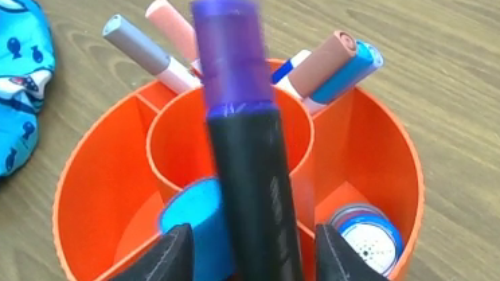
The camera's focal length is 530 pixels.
**Question:** How far is the blue cap located at (196, 206) displaced sideways from the gripper fingers (mm)? Roughly is fine. Just the number. Positive means right.
**Answer:** -16

**Question:** Is the purple marker located at (245, 121) inside 50 mm of the manipulator's finger tips? Answer yes or no.
**Answer:** Yes.

**Question:** If the hand keeps moving straight where it points, how far until the fingertips are level with the blue cap located at (196, 206) (mm)? Roughly is fine. Just the number.
**Answer:** 10

**Question:** Give me the fingertip distance to the purple cap located at (226, 20). Give it in mm. Roughly is fine. Just the number.
**Answer:** 59

